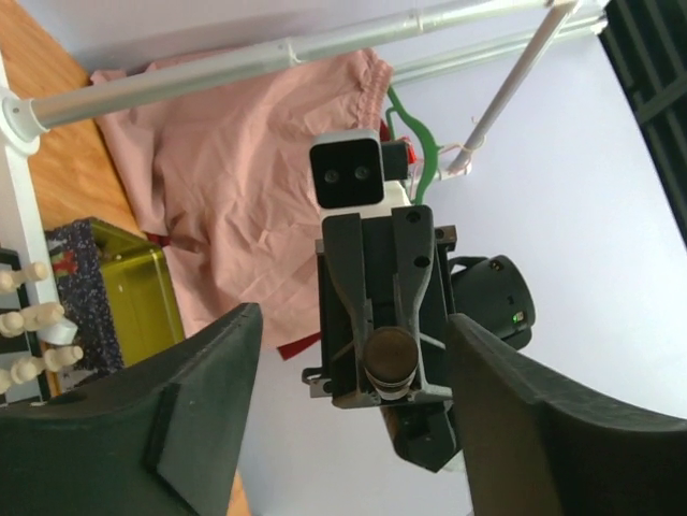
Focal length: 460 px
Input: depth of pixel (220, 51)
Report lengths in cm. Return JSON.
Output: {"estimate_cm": 70.8}
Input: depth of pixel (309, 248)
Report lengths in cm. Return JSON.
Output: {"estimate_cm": 72.8}
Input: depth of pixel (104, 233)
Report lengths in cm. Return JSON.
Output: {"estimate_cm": 44.7}
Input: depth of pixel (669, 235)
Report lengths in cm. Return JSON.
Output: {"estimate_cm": 88.3}
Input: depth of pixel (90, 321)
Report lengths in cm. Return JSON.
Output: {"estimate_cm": 37.9}
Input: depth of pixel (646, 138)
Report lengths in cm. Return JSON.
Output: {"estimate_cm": 239.6}
